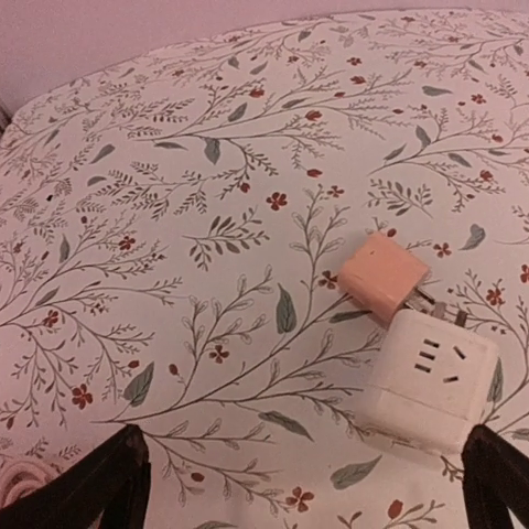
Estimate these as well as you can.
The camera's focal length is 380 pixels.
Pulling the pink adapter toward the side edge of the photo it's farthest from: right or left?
left
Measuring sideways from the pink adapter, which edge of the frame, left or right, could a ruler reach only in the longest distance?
left
